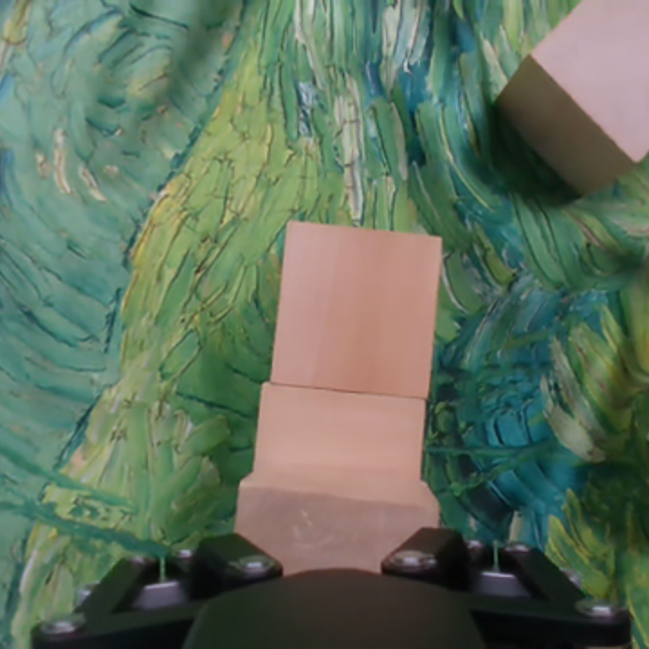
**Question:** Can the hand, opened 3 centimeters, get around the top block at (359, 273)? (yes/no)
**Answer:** no

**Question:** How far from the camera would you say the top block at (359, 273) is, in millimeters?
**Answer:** 298 millimeters

